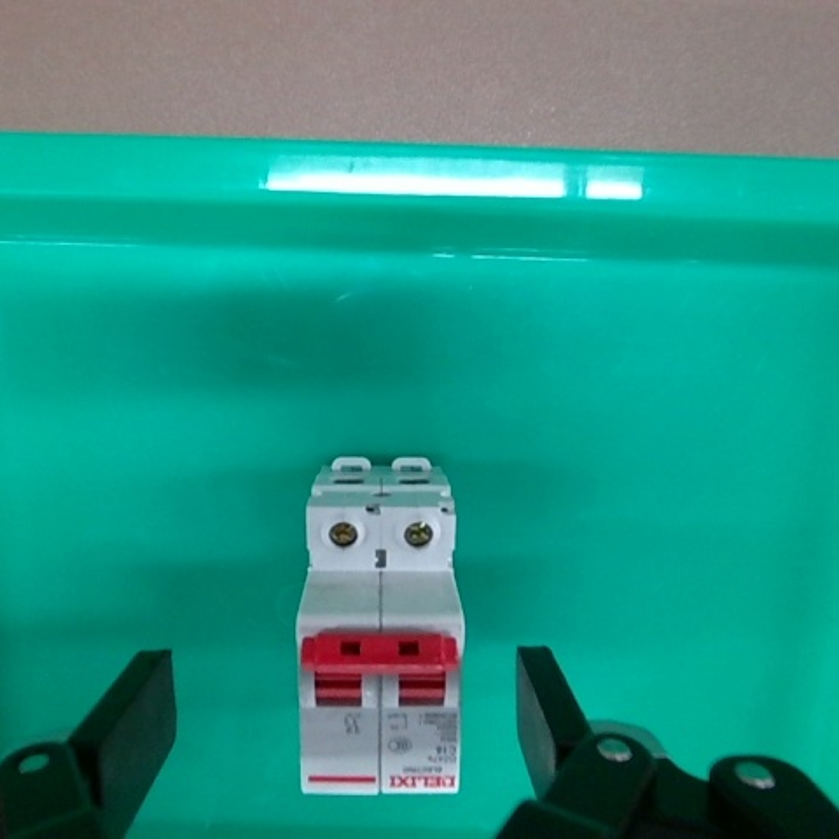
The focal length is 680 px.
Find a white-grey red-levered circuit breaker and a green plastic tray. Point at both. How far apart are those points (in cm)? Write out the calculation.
White-grey red-levered circuit breaker: at (378, 628), depth: about 14.1 cm
Green plastic tray: at (107, 348), depth: about 19.3 cm
Gap across the image: about 10.1 cm
Depth gap = 19.3 - 14.1 = 5.2 cm
Total distance = sqrt(gap across the image^2 + depth gap^2) = sqrt(10.1^2 + 5.2^2) = 11.4 cm
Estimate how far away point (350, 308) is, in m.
0.19
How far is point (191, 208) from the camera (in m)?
0.16
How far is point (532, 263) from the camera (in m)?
0.19
